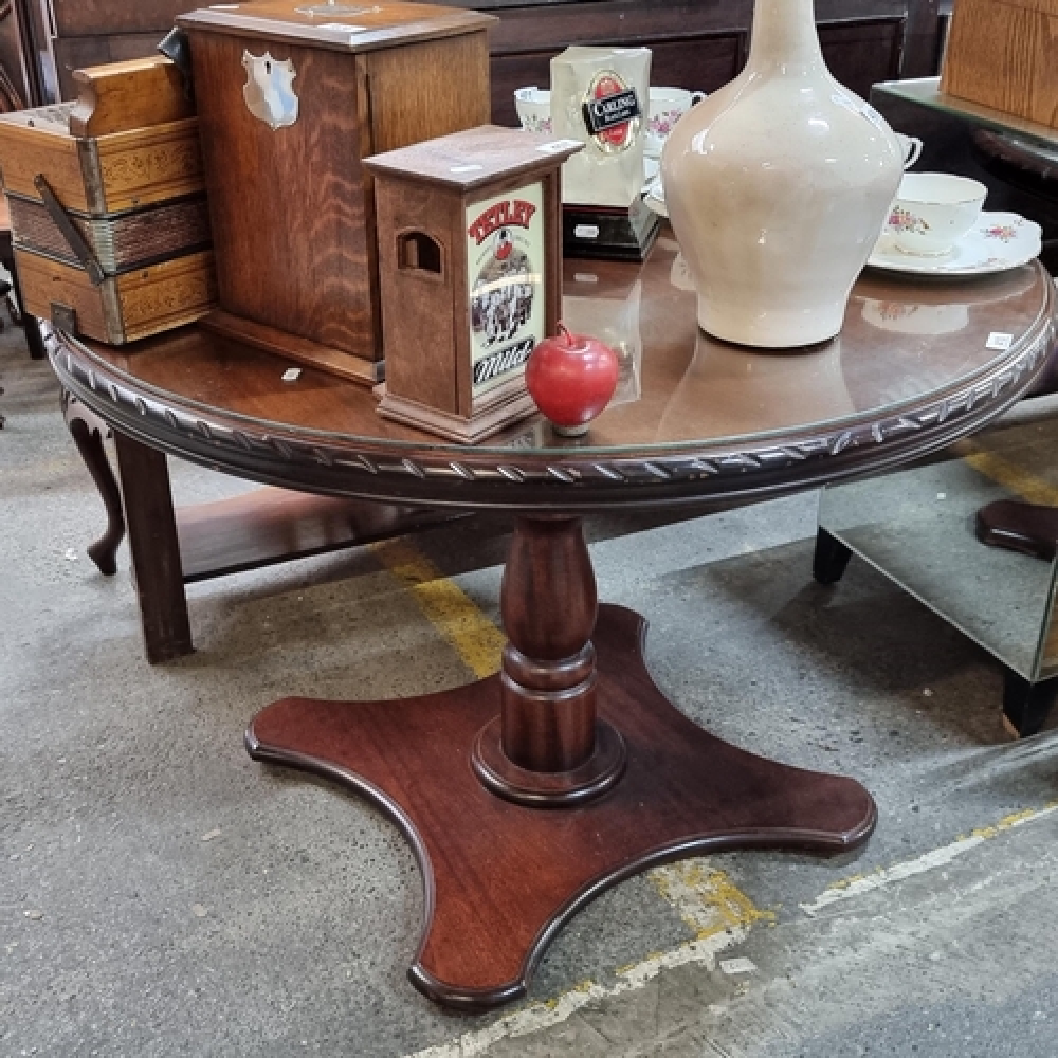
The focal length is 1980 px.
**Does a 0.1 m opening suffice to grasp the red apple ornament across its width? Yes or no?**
yes

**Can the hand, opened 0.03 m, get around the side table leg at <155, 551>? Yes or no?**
no

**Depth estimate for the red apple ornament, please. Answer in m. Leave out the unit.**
1.81

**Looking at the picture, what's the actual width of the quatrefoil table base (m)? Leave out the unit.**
0.71

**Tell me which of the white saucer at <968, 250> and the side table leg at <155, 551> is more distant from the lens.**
side table leg

